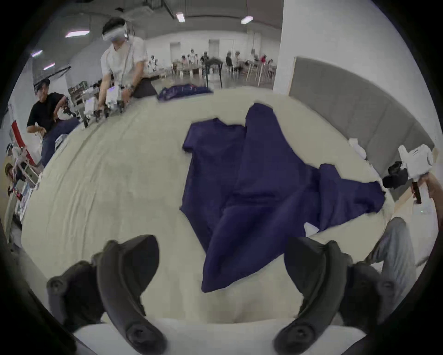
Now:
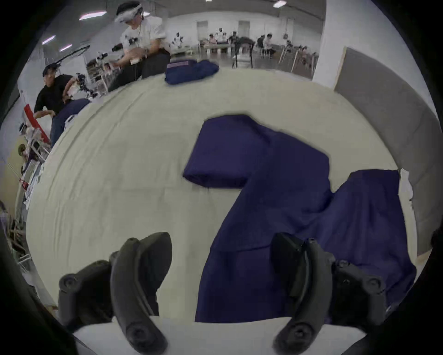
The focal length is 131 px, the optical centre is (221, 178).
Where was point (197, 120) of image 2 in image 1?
[187, 127]
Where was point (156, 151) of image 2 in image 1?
[165, 143]
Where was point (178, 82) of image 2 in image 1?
[167, 105]
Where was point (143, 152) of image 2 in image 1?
[157, 144]
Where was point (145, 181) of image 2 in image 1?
[162, 155]
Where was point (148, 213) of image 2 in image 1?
[168, 168]
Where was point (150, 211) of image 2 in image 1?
[169, 166]
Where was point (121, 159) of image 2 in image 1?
[140, 149]
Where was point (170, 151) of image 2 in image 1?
[175, 142]
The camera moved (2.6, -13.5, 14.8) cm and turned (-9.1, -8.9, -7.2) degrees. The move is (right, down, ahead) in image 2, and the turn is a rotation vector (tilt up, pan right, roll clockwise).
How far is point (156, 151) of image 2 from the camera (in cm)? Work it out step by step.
In image 1: (165, 143)
Lens distortion: too large to triangulate
Depth ≈ 21.9 cm
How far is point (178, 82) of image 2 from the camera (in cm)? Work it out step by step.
In image 1: (167, 105)
Lens distortion: too large to triangulate
Depth ≈ 40.4 cm
